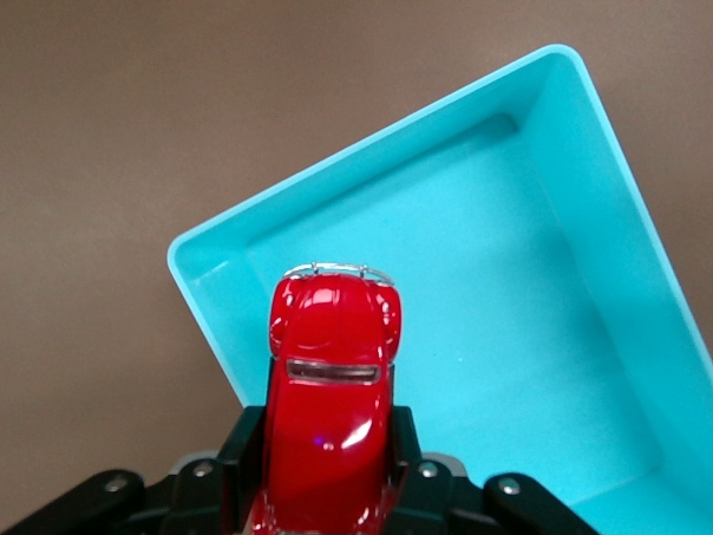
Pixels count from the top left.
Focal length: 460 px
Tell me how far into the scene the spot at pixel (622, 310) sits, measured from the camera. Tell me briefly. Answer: The spot at pixel (622, 310) sits 30.1 cm from the camera.
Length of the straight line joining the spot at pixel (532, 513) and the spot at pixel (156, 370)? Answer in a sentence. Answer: The real-world distance between the spot at pixel (532, 513) and the spot at pixel (156, 370) is approximately 33.9 cm.
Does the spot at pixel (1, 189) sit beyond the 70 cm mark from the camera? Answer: no
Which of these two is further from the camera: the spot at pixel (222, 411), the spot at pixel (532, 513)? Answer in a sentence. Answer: Of the pair the spot at pixel (222, 411) and the spot at pixel (532, 513), the one farther out is the spot at pixel (222, 411).
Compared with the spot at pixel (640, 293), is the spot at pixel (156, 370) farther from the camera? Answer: yes
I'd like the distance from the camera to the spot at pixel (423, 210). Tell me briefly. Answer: The depth of the spot at pixel (423, 210) is 33.8 cm.
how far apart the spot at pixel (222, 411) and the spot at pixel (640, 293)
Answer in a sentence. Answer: The Euclidean distance from the spot at pixel (222, 411) to the spot at pixel (640, 293) measures 31.3 cm.
